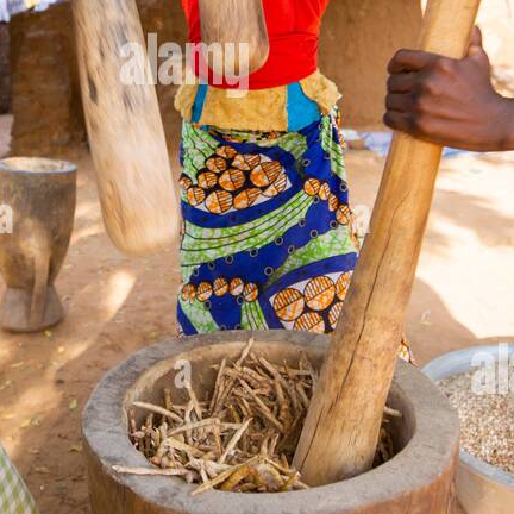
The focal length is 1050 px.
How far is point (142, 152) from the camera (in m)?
0.955
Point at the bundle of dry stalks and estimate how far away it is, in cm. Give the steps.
Position in the image: (233, 426)
Opposite edges: (135, 443), (395, 409)
Size in the image = sqrt((395 - 135)^2 + (443 - 409)^2) = 262 px
Real size: about 29.0 cm
Depth = focal length * real size / size in the image = 1050 * 29.0 / 262 = 116.2 cm
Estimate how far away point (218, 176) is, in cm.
159.6
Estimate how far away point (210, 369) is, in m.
1.235
